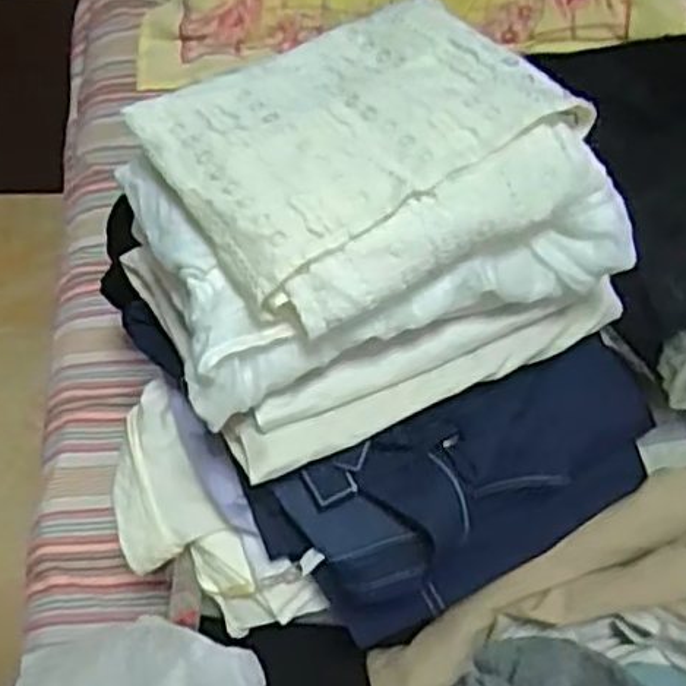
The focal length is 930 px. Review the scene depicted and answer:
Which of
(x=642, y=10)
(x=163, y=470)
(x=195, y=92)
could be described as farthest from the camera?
(x=642, y=10)

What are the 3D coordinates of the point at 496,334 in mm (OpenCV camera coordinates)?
(87, -5, 528)

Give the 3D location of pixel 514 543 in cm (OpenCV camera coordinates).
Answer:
(10.4, 12.1, 56.8)

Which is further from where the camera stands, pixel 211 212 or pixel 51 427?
pixel 51 427

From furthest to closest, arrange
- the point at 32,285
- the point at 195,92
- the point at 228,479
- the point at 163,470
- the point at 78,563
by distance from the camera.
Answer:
the point at 32,285 → the point at 78,563 → the point at 163,470 → the point at 228,479 → the point at 195,92

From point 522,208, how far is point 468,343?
0.095 metres

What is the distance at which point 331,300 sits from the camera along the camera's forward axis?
0.432 metres

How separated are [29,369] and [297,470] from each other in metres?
1.069

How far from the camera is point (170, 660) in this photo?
20.15 inches

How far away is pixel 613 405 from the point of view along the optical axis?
596 millimetres

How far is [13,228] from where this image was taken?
1.756 m

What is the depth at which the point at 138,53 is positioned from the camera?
3.932 ft

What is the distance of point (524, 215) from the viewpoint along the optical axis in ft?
1.518

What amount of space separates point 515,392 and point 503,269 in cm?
9.8

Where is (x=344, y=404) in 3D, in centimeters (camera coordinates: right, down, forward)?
(0.1, 3.3, 50.7)

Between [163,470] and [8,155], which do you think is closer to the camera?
[163,470]

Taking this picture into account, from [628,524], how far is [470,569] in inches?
4.06

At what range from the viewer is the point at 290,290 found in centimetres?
42.9

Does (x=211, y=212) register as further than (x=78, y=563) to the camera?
No

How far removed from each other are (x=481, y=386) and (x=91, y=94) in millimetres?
871

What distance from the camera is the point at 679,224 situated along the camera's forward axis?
2.033 feet

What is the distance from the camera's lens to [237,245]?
17.38 inches

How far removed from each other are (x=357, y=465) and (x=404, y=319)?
91mm
